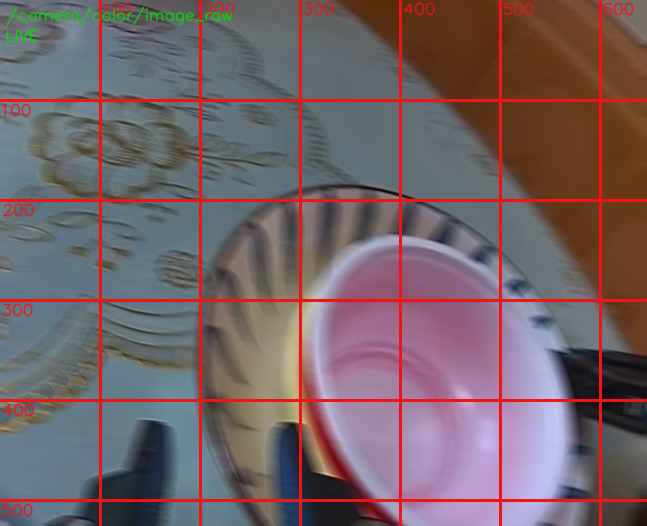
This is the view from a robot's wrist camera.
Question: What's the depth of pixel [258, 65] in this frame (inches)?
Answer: 14.4in

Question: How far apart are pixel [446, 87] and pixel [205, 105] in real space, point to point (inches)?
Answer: 41.5in

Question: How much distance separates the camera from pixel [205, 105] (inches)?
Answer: 12.1in

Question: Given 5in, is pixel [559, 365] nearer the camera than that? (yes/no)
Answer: no

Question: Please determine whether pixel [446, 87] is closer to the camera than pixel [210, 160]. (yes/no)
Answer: no

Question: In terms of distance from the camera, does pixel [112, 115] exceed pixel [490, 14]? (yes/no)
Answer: no

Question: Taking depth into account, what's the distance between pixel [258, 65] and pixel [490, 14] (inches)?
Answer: 37.6in

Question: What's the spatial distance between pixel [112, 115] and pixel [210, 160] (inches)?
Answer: 2.6in

